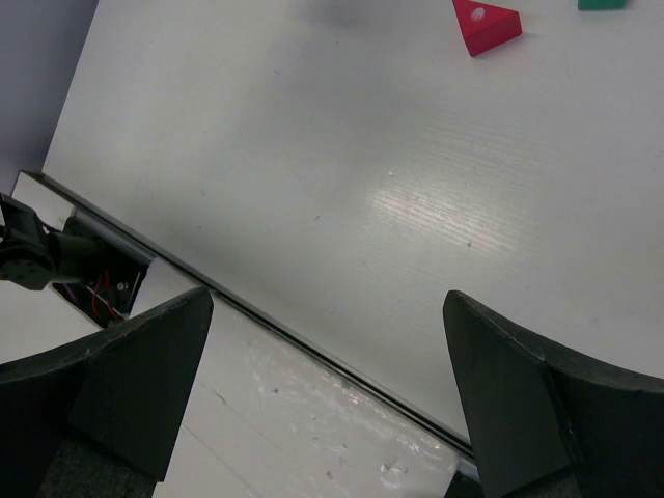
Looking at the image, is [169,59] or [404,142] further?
[169,59]

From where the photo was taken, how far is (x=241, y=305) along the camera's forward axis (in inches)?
16.98

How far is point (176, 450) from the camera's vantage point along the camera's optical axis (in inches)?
17.63

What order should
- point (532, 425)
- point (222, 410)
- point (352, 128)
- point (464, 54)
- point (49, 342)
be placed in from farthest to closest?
point (49, 342), point (222, 410), point (352, 128), point (464, 54), point (532, 425)

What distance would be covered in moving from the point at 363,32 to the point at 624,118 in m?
0.241

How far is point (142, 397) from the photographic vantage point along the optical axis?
101 millimetres

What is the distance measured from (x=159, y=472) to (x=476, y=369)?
0.300 feet

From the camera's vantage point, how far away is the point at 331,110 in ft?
1.320

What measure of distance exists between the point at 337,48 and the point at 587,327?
0.334 meters

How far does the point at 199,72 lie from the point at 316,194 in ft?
0.828

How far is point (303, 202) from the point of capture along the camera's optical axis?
406mm

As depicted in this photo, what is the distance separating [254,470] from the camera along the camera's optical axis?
39.2cm

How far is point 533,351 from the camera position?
0.087m

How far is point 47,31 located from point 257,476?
74.3 centimetres

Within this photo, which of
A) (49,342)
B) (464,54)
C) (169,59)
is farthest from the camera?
(49,342)

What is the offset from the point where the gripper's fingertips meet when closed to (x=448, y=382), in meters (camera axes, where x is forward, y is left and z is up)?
(0.169, -0.090, -0.088)

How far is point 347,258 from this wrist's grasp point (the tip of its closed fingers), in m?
0.226

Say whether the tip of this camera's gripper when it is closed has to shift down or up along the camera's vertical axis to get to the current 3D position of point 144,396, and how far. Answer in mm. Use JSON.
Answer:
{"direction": "down", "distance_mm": 19}

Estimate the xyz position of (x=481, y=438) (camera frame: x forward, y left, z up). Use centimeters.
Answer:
(10.7, -3.7, -5.1)

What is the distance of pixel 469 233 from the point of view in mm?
323

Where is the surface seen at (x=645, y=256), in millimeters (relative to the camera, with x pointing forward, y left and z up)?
(265, -201, -7)

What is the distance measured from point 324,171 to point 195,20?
307 millimetres

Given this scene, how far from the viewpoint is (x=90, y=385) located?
8.0cm

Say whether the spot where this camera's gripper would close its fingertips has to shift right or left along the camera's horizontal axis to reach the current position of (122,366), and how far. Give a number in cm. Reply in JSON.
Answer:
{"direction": "left", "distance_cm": 4.4}

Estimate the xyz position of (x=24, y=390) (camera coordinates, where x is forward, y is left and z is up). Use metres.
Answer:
(0.064, 0.050, -0.023)

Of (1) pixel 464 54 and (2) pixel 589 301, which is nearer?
(2) pixel 589 301

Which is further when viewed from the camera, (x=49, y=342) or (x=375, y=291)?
(x=49, y=342)
